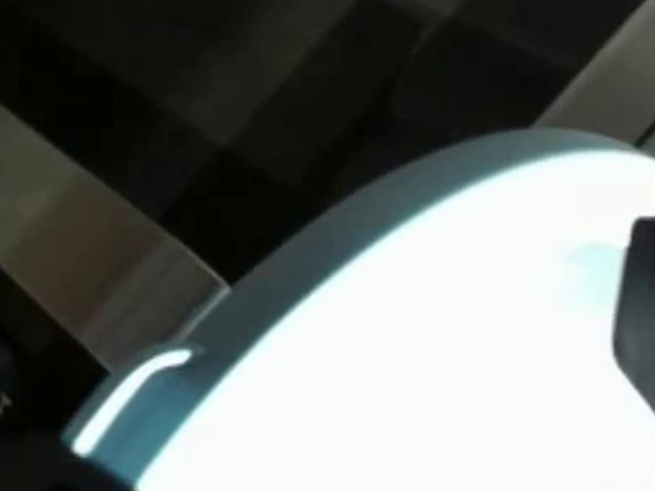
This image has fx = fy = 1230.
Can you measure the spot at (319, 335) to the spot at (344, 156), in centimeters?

10.1

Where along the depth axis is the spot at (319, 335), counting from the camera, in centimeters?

22.0

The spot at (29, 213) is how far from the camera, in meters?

0.279

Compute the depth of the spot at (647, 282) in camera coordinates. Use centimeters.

16.6

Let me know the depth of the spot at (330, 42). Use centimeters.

33.4

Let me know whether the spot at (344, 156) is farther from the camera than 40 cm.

no

